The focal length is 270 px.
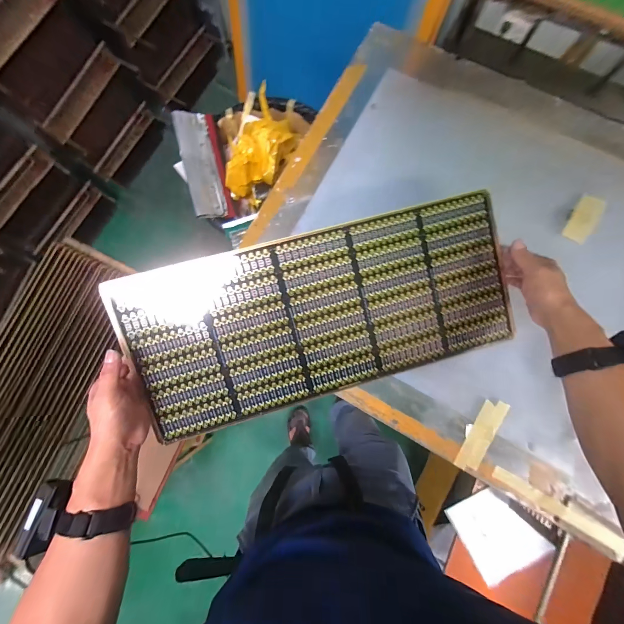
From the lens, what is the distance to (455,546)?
748 mm

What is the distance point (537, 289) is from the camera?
0.37 m

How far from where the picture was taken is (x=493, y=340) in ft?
1.49

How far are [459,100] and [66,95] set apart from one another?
1426mm

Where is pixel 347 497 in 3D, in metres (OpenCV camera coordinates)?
(0.063, 0.331, 0.475)

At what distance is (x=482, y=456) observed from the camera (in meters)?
0.44

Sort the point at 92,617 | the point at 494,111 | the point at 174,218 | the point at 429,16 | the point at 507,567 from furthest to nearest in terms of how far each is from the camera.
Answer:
the point at 174,218, the point at 429,16, the point at 507,567, the point at 494,111, the point at 92,617

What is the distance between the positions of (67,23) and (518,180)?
1.61 meters

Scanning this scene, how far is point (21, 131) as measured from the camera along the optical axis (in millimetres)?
1014

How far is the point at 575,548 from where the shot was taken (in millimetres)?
515

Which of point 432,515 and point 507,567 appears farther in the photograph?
point 432,515

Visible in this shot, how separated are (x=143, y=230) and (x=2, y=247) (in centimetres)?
62.6

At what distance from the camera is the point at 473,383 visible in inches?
19.32

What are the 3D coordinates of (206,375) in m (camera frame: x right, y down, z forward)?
(-0.161, 0.097, 0.408)

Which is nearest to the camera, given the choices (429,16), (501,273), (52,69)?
(501,273)

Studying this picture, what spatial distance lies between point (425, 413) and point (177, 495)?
1.28 meters

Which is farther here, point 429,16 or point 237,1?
point 237,1

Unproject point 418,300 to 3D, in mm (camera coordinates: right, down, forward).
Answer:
(175, -19, 438)

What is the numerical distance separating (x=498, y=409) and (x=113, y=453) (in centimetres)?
57.3

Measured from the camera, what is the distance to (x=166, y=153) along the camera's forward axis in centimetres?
149.4

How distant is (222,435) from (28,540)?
1.09 m

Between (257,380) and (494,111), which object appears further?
(494,111)

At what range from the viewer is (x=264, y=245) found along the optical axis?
1.323ft
